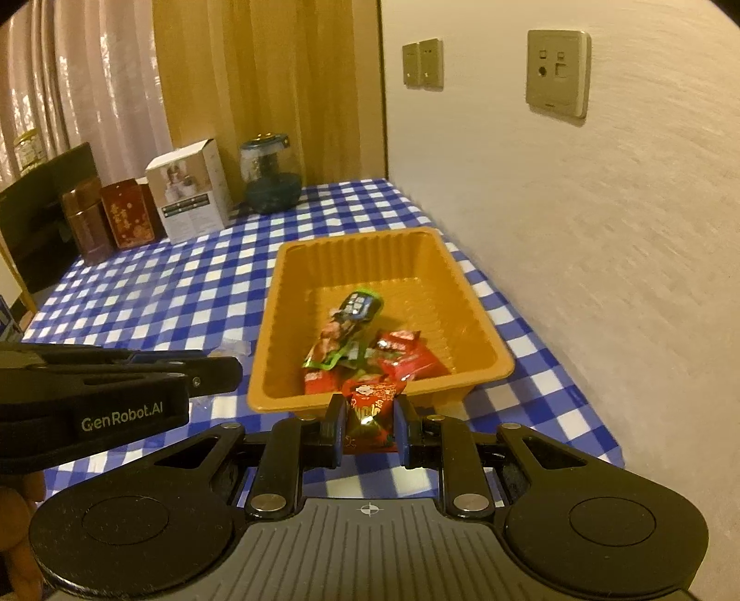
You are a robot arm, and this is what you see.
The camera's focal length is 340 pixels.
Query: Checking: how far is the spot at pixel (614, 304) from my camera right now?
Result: ~0.248 meters
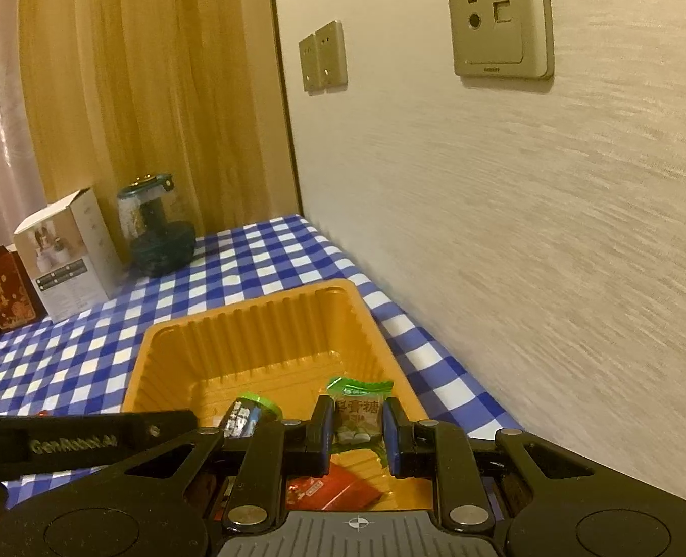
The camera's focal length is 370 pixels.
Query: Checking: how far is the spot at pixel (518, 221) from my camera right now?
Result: ~0.224 meters
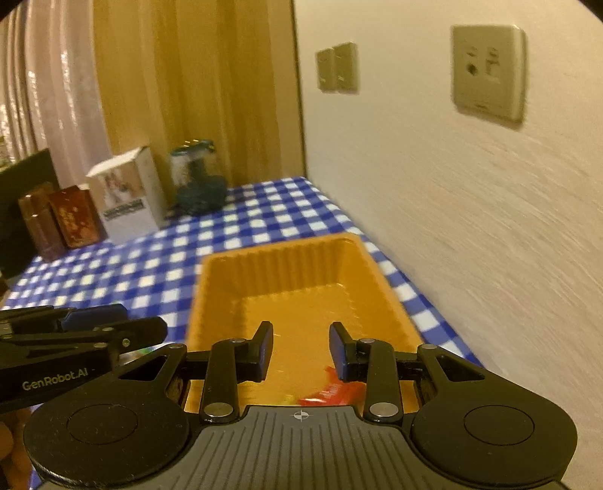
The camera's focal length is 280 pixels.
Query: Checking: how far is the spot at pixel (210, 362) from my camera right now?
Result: ~0.077 meters
